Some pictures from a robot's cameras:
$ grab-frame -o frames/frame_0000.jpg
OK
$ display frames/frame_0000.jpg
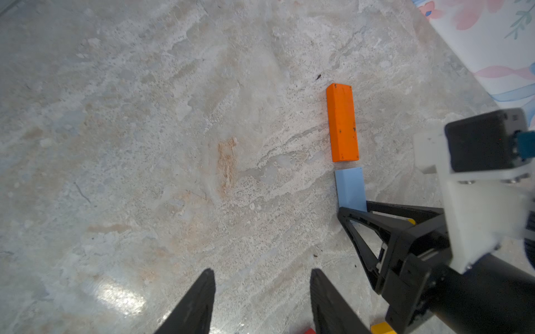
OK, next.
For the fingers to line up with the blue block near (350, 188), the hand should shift 0.10 meters to the right.
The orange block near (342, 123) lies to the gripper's right.
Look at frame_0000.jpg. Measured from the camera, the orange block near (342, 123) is 0.22 meters away.
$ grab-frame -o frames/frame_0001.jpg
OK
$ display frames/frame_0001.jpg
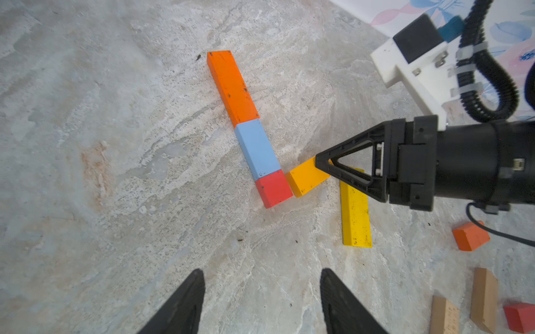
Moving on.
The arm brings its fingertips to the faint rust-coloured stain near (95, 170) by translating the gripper 0.14 meters to the left, 0.02 meters up and 0.08 meters forward.
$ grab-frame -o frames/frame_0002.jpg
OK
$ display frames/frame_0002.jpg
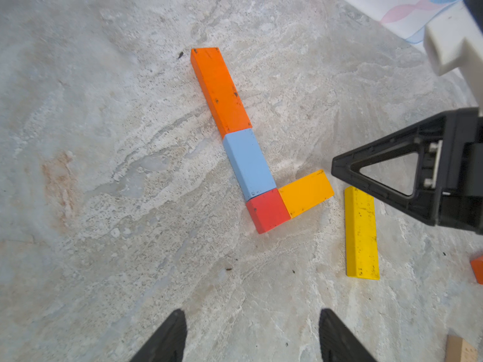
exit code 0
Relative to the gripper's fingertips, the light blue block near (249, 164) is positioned 0.00 meters to the left, 0.02 meters up and 0.13 meters forward.
